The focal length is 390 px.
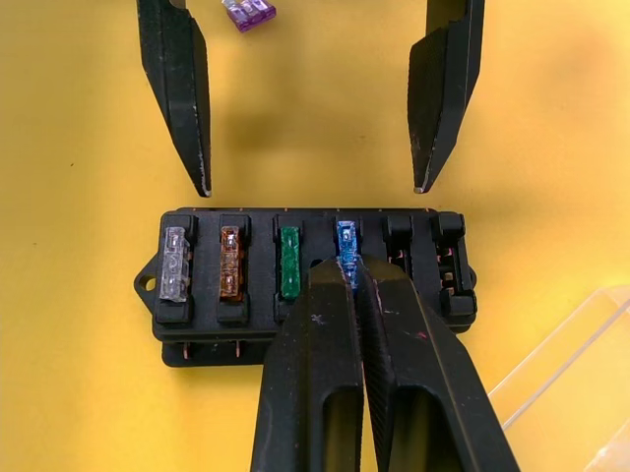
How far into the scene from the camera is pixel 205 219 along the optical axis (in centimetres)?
12.3

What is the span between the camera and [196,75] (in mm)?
114

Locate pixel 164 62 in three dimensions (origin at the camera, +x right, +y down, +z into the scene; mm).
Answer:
(-43, -49, 110)

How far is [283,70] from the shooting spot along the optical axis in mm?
168

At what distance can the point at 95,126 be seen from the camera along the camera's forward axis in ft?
0.489

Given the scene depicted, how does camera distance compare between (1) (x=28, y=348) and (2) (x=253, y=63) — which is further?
(2) (x=253, y=63)

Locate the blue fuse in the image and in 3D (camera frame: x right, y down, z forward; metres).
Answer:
(346, 239), at (0.009, 0.001, 0.106)

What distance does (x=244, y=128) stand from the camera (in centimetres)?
15.6

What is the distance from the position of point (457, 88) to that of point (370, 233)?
5.2cm

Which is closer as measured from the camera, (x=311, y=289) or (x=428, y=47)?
(x=311, y=289)

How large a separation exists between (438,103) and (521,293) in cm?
8.2

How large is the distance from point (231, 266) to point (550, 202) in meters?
0.140

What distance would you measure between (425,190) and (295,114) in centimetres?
6.4

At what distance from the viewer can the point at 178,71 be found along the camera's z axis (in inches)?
4.37

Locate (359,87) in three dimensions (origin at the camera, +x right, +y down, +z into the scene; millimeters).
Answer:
(20, -65, 171)

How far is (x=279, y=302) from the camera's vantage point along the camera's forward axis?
115 mm

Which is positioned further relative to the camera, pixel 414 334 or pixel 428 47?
pixel 428 47

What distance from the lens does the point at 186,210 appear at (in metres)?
0.123

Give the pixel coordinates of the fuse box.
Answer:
(304, 280)
